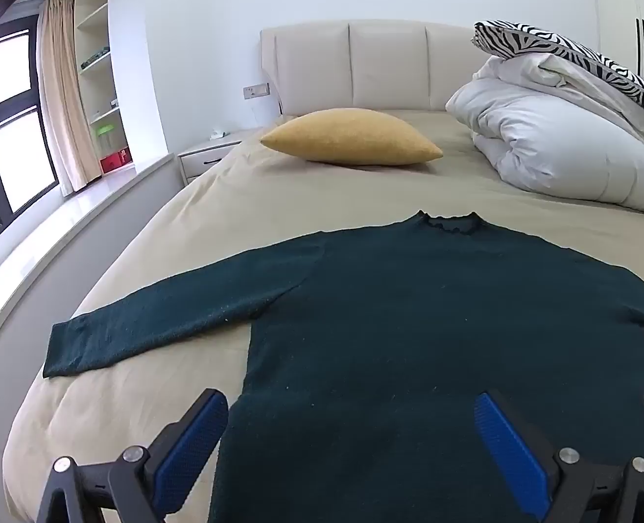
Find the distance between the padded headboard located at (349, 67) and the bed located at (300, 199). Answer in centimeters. 139.0 centimeters.
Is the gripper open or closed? Open
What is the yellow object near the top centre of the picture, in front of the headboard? A pillow
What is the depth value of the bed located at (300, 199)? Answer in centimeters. 53.9 centimeters.
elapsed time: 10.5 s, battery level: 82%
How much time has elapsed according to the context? The elapsed time is 10.5 s.
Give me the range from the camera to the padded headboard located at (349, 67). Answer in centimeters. 146.5 centimeters.
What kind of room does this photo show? A bedroom
